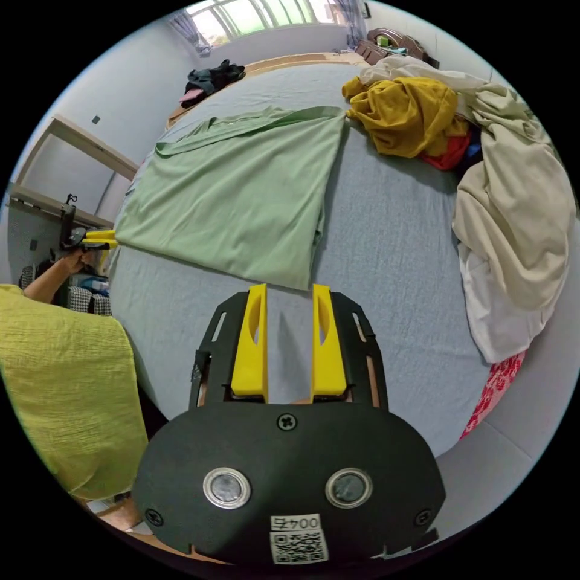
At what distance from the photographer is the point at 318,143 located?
0.274 meters

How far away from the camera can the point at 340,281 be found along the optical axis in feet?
0.816

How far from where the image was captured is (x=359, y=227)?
24.9 centimetres

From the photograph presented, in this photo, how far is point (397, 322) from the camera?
0.744ft

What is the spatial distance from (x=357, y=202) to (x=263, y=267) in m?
0.200

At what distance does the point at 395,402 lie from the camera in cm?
21.5

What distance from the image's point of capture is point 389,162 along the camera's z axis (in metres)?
0.243

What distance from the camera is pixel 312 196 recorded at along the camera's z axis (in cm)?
26.5

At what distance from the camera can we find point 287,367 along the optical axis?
0.254m

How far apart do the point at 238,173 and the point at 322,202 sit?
207 mm

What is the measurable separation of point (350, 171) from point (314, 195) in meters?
0.093

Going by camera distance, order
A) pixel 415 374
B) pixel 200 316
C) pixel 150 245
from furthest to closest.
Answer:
1. pixel 150 245
2. pixel 200 316
3. pixel 415 374

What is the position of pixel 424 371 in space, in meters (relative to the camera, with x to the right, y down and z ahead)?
(0.222, 0.129, 0.209)

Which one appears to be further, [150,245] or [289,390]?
[150,245]

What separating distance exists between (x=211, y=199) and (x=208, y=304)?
0.232m

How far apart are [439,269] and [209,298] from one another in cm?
41.2

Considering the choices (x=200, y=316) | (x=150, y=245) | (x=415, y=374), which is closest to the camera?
(x=415, y=374)

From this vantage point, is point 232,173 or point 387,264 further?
point 232,173

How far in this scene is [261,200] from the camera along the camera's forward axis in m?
0.285

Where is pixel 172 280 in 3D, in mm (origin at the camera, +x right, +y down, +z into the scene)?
(-261, -31, 314)

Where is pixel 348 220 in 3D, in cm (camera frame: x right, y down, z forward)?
(9.5, -12.2, 25.3)

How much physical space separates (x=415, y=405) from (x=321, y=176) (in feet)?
1.470

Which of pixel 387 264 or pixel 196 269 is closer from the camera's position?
pixel 387 264
